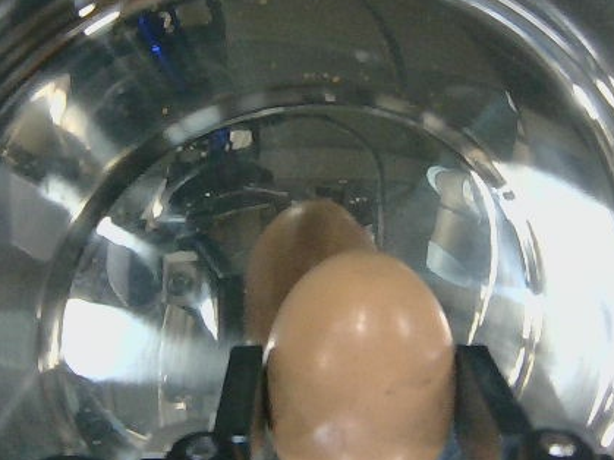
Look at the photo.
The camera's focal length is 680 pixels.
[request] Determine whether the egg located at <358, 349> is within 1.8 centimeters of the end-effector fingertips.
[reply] no
